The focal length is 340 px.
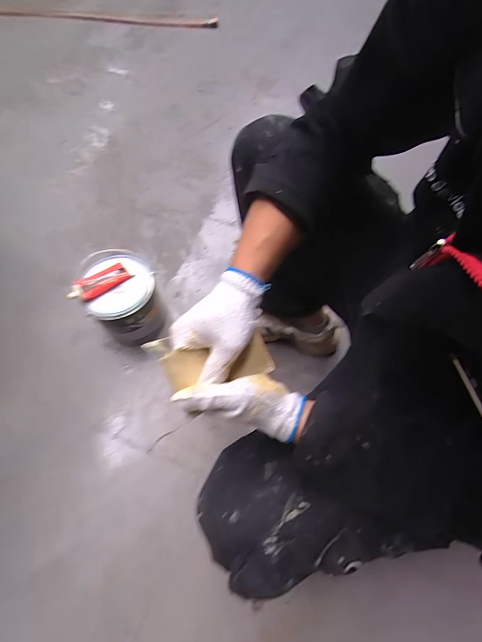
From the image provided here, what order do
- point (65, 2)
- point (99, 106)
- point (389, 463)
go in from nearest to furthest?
point (389, 463) < point (99, 106) < point (65, 2)

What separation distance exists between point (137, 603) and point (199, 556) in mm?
130

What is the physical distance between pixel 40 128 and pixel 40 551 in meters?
1.21

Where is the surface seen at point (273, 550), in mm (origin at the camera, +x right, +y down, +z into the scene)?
(41, 284, 424)

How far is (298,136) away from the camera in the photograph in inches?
15.14

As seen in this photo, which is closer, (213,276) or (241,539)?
(241,539)

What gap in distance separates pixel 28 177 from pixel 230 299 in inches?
39.41

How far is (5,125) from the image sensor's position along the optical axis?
1107 mm

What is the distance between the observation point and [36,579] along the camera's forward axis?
63.0 centimetres

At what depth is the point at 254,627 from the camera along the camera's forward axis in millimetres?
617

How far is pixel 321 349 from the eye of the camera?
800 millimetres

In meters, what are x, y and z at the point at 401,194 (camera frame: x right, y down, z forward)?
(0.239, -0.188, 0.512)

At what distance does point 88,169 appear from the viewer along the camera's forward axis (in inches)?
42.29

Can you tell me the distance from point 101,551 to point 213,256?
27.51 inches

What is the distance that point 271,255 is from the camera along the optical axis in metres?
0.40

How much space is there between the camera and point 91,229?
95.7 cm

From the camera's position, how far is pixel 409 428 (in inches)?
15.48

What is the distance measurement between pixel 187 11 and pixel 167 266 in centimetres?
105.8

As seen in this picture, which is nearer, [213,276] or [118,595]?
[118,595]

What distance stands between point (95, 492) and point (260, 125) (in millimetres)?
739

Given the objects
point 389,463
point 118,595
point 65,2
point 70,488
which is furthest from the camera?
point 65,2

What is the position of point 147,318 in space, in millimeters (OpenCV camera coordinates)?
(-205, -5, 754)

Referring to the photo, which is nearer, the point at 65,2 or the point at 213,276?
the point at 213,276
